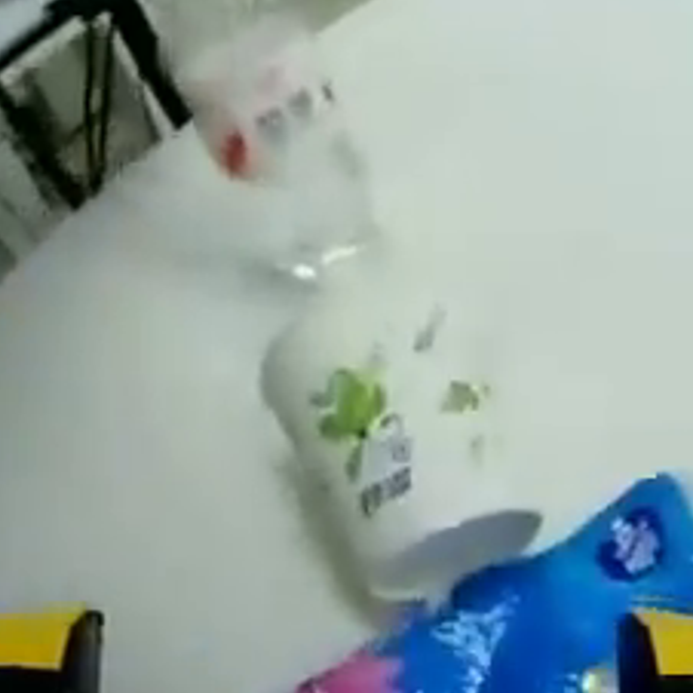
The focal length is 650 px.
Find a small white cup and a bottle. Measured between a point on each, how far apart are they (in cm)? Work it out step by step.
Small white cup: at (378, 387), depth ≈ 17.7 cm
Bottle: at (246, 68), depth ≈ 23.3 cm
Difference in the image plane ≈ 12.2 cm
Depth difference = 23.3 − 17.7 = 5.6 cm
Total distance = √(difference in the image plane² + depth difference²) = √(12.2² + 5.6²) = 13.4 cm
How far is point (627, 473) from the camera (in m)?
0.195
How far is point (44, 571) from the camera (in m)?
0.241
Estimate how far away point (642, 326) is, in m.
0.232
